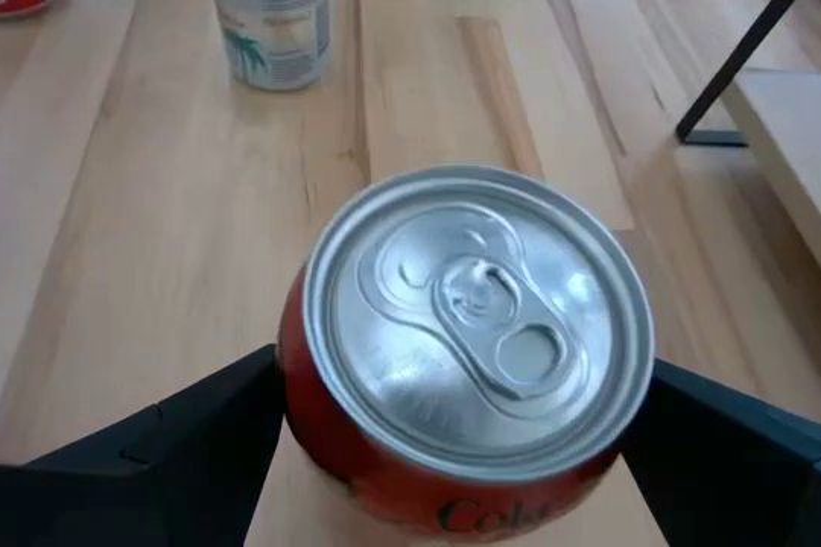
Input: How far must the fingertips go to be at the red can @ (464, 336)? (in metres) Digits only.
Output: 0.038
